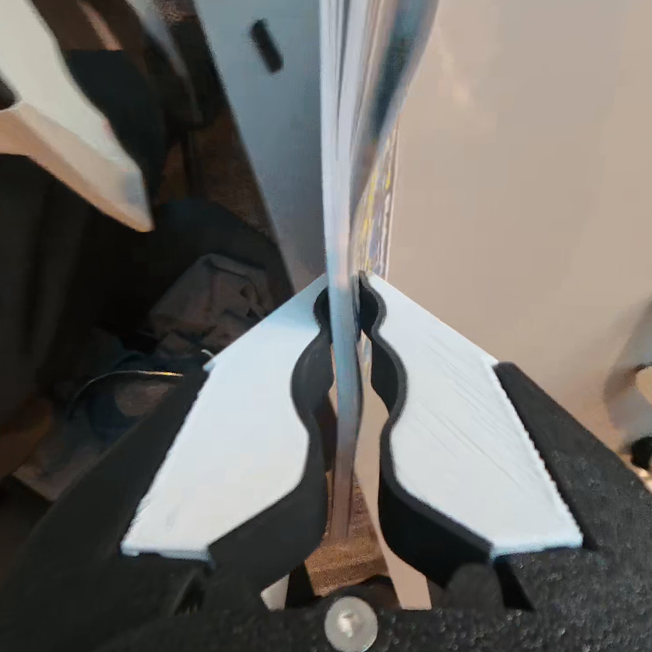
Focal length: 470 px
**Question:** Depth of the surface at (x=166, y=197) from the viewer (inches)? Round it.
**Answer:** 35 inches.

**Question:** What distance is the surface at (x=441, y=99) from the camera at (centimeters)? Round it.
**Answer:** 19 centimeters.

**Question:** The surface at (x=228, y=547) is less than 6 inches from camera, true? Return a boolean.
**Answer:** True

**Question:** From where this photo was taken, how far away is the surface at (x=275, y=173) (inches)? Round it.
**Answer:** 8 inches.

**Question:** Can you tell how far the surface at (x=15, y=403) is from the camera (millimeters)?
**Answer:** 284 millimeters.

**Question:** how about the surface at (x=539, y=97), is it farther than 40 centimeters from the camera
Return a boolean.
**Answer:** False

